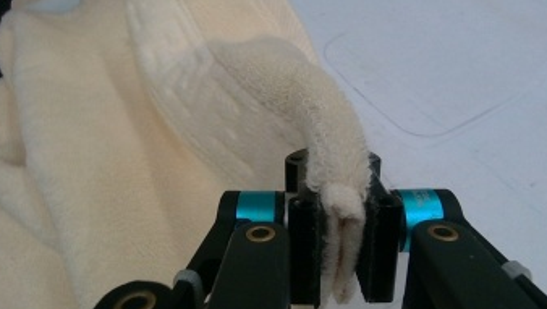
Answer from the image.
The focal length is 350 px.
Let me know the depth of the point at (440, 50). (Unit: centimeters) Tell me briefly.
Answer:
Around 29.4 centimeters.
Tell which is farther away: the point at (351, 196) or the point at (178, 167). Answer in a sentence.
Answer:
The point at (178, 167) is the more distant one.
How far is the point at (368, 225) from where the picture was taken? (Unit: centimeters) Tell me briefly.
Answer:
Maybe 8.2 centimeters.
